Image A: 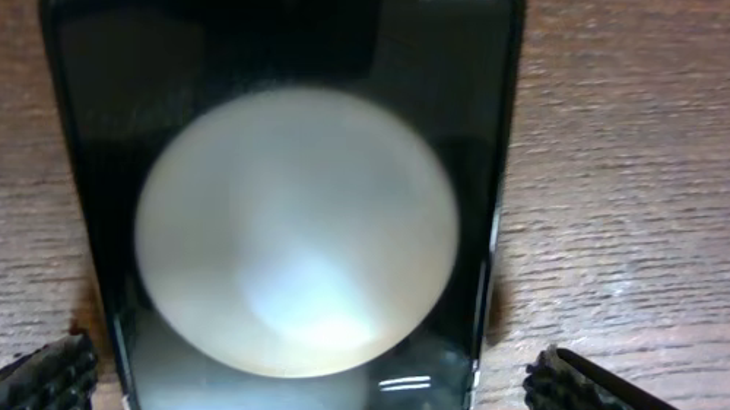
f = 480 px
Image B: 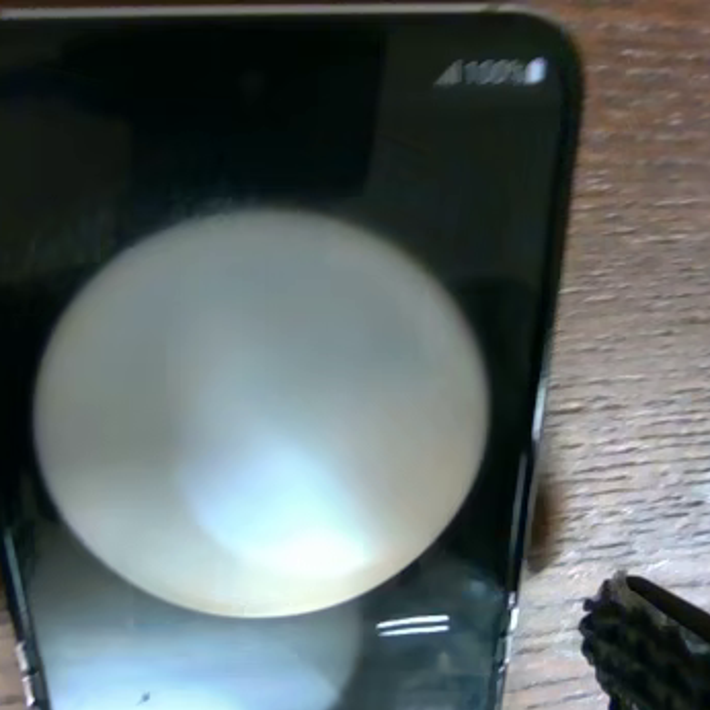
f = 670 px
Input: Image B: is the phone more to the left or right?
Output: left
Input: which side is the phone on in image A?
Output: left
